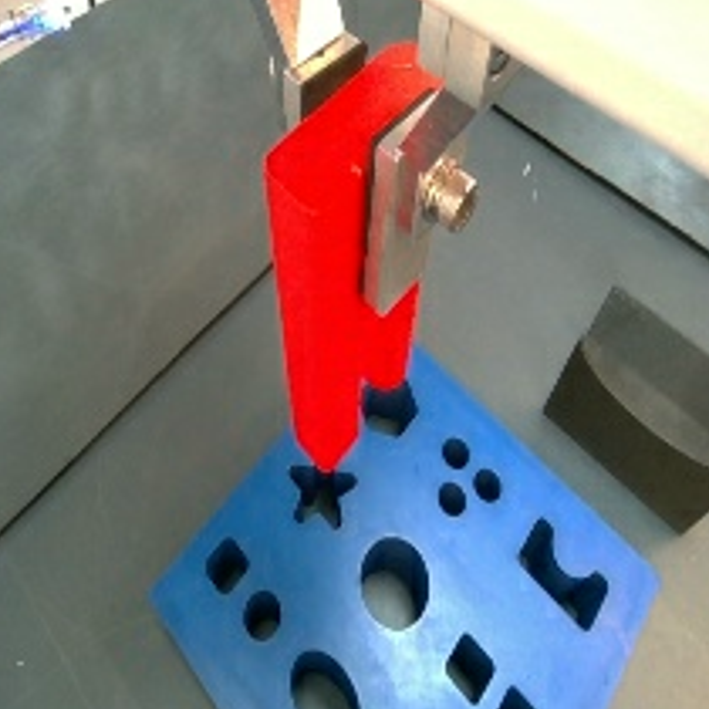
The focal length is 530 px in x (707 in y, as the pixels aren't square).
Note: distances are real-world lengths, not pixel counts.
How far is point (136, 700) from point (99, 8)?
14.68 inches

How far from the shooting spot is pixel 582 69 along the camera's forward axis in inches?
2.81

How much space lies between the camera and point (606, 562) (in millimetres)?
347

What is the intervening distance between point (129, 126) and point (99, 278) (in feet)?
0.307

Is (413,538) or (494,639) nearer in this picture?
(494,639)

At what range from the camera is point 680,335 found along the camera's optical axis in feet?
1.479

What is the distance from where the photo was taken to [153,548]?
0.380 metres

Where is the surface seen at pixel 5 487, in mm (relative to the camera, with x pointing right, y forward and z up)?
(-258, 372, -74)

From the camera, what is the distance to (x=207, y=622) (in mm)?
314

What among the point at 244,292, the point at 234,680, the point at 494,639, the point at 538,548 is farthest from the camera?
the point at 244,292

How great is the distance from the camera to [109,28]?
1.277 feet

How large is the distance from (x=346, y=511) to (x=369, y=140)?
253 mm

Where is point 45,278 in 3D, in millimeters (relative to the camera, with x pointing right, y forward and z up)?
(-230, 377, 42)

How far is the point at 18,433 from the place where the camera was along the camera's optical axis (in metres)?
0.375

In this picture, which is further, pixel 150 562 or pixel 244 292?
pixel 244 292

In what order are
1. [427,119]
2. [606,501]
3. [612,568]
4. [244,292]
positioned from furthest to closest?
[244,292] → [606,501] → [612,568] → [427,119]

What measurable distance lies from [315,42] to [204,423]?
13.10 inches

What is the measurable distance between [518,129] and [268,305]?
0.338 metres

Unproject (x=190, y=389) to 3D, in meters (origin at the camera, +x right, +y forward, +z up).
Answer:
(-0.139, 0.441, -0.023)

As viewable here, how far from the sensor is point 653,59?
6.5 centimetres

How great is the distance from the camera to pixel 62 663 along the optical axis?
0.343m

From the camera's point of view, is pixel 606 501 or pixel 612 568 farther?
pixel 606 501

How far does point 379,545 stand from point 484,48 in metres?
0.284
